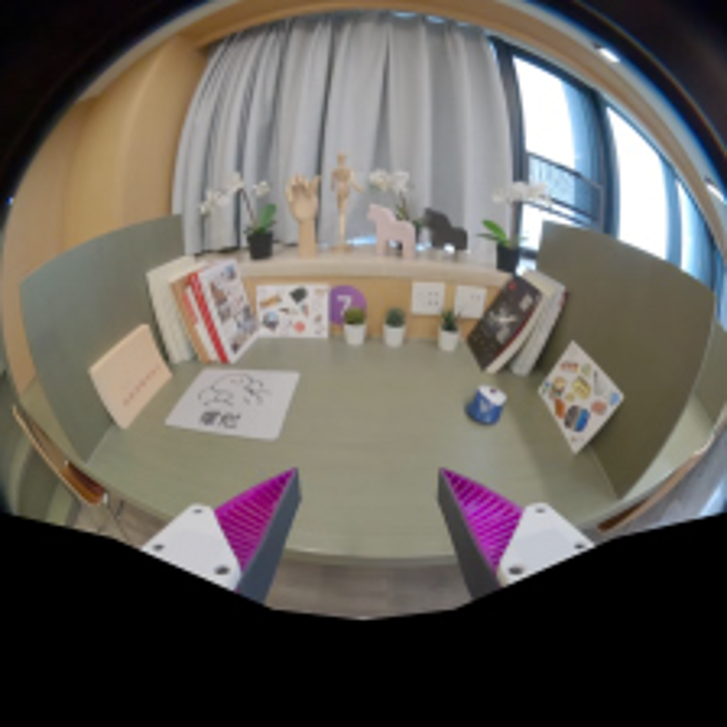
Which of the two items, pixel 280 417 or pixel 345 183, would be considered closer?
pixel 280 417

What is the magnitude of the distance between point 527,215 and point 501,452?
3.901ft

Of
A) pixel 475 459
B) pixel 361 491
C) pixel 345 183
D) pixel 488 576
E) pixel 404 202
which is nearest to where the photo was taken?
pixel 488 576

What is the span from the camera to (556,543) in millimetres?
63

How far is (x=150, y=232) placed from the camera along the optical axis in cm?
50.8

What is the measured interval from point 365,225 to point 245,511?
109.7 cm

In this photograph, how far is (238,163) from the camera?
2.617 feet

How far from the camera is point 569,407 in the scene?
466 millimetres

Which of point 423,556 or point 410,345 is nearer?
point 423,556

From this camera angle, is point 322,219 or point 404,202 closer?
point 404,202

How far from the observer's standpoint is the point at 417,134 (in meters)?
0.765

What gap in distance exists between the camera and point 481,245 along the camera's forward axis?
98.5 cm

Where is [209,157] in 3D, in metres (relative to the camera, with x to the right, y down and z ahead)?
(-0.644, -0.854, 0.800)

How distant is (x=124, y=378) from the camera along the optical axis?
1.474 feet

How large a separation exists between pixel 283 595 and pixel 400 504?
85.5 centimetres

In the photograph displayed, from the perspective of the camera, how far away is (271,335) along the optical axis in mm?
790

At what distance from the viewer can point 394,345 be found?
749 mm

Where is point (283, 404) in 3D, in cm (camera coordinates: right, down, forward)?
(-15.7, 8.1, 53.9)

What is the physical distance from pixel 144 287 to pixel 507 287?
0.945 m

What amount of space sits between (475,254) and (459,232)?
0.246m

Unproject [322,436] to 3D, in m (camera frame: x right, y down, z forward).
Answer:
(-0.070, 0.126, 0.471)

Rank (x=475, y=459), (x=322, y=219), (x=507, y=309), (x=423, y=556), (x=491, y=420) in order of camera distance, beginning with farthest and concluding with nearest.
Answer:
(x=322, y=219) → (x=507, y=309) → (x=491, y=420) → (x=475, y=459) → (x=423, y=556)

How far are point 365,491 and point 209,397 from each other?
38.8 cm
